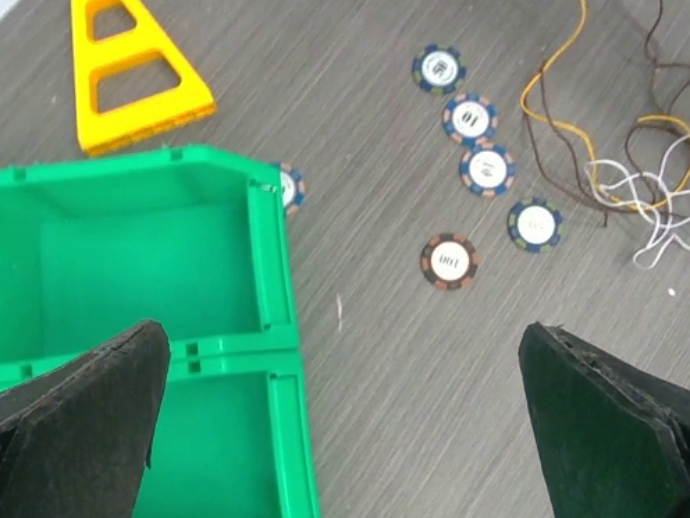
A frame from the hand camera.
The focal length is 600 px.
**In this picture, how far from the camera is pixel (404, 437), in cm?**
Roughly 40.3 cm.

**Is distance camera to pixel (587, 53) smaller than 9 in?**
No.

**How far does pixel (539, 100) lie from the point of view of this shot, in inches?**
I'd say 17.7 in.

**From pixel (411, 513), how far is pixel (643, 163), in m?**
Looks like 0.304 m.

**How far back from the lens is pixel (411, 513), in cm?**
Pixel (411, 513) sits about 39.5 cm away.

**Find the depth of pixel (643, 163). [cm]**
The depth is 44.4 cm.

